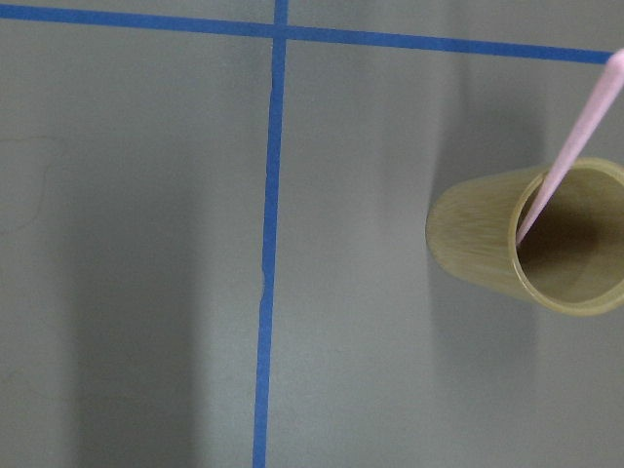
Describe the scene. A tan cup with a thin pink stick in it is at the right of a plain grey surface. Blue lines cross the surface, one running up and down and another running across near the top.
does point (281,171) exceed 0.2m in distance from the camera Yep
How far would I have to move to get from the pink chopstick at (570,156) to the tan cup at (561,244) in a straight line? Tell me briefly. That's roughly 0.116m.
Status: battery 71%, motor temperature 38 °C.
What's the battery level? The battery level is 71%.
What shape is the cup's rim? The cup's rim is round.
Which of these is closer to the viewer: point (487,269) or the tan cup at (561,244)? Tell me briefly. The closer one is point (487,269).
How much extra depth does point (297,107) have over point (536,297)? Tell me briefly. Just about 0.112m.
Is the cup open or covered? Open, with no lid
